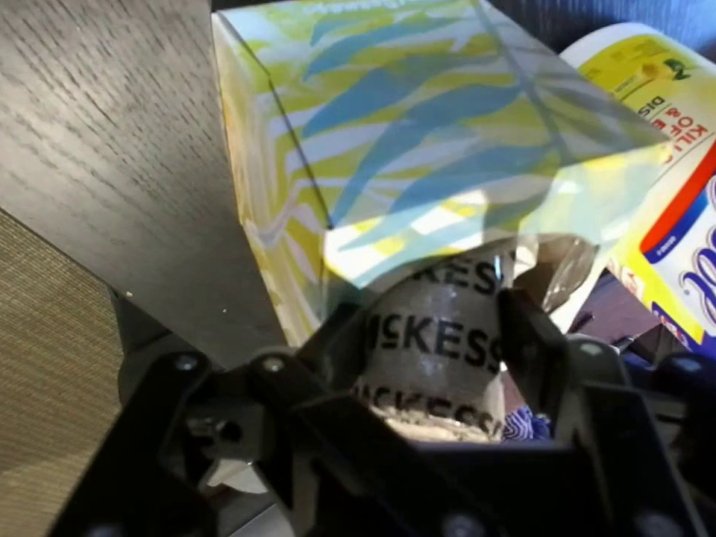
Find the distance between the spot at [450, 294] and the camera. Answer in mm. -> 153
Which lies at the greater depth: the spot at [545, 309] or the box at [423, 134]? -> spot at [545, 309]
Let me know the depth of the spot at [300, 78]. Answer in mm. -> 172
